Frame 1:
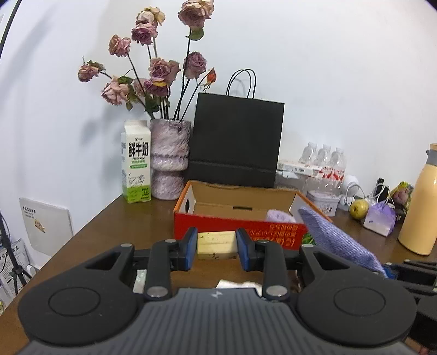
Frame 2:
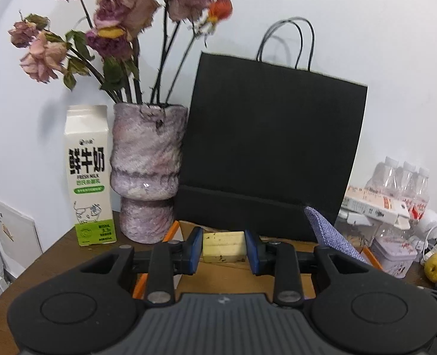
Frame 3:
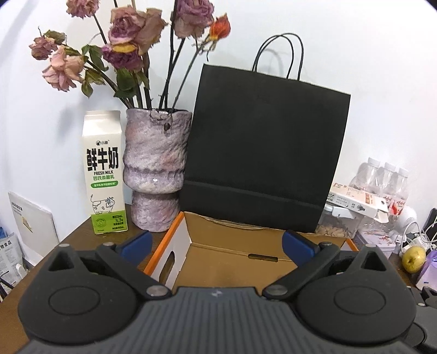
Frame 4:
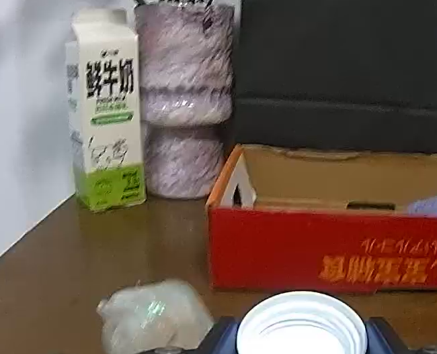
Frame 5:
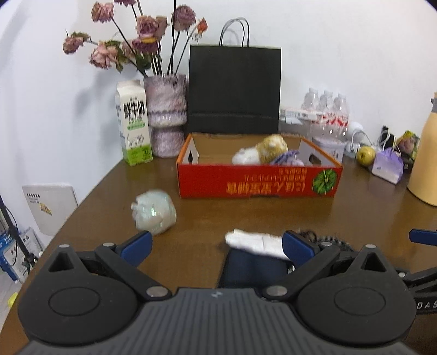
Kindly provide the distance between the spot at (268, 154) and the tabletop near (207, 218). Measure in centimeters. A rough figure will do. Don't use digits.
Twenty-one centimetres.
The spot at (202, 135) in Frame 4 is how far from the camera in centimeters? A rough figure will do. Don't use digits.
Sixty centimetres.
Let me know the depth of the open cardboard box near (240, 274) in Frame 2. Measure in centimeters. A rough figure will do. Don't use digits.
Thirty-three centimetres.
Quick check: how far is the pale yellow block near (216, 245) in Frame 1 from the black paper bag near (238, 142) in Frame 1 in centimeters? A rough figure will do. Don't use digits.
Forty-six centimetres.
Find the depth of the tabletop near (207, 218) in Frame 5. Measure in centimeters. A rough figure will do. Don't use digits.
Thirty-two centimetres.
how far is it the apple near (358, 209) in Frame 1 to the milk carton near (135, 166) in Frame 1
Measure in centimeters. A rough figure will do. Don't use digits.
Seventy centimetres.
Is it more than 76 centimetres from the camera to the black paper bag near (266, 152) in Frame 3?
No.
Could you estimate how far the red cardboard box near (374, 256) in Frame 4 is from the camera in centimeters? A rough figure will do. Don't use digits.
Thirty-six centimetres.
